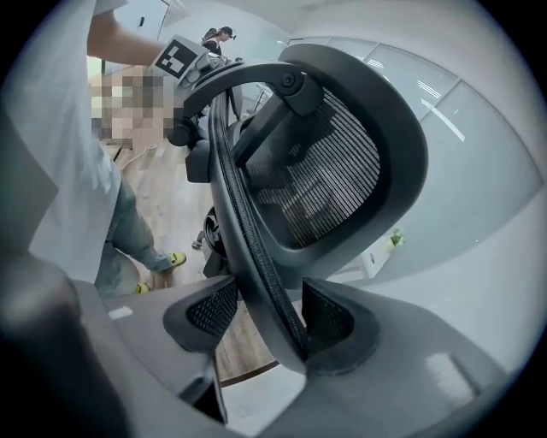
Question: Depth reading at the spot at pixel (173, 152)? Answer in millimetres. Use a full sentence.
Answer: In camera coordinates, the spot at pixel (173, 152) has a depth of 1150mm.

Question: Which one is more in the foreground, the spot at pixel (163, 251) or the spot at pixel (193, 188)? Use a full sentence.
Answer: Comparing the spot at pixel (163, 251) with the spot at pixel (193, 188), the nearer to the camera is the spot at pixel (163, 251).

Question: Along the viewing direction, how far away is the spot at pixel (373, 273)? Answer in millimetres. Use a full sentence.
Answer: The camera is separated from the spot at pixel (373, 273) by 587mm.

Question: I'm checking: the spot at pixel (385, 263) further than 500mm from the camera?
Answer: Yes

Question: Which lies at the greater depth: the spot at pixel (160, 152) or the spot at pixel (346, 277)? Use a full sentence.
Answer: Of the spot at pixel (160, 152) and the spot at pixel (346, 277), the one sitting further away is the spot at pixel (160, 152).

